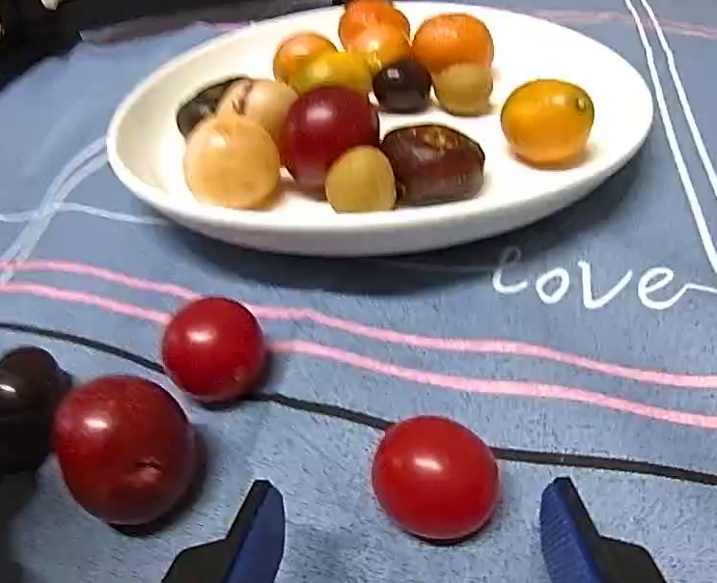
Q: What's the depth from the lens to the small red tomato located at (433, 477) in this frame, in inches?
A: 4.9 inches
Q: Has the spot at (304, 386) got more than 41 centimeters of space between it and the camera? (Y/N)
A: N
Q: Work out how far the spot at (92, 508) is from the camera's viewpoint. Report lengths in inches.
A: 5.2 inches
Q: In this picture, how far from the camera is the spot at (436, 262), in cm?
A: 20.9 centimeters
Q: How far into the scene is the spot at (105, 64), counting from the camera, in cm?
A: 44.6 centimeters
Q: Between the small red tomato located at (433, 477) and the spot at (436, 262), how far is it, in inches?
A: 3.9 inches
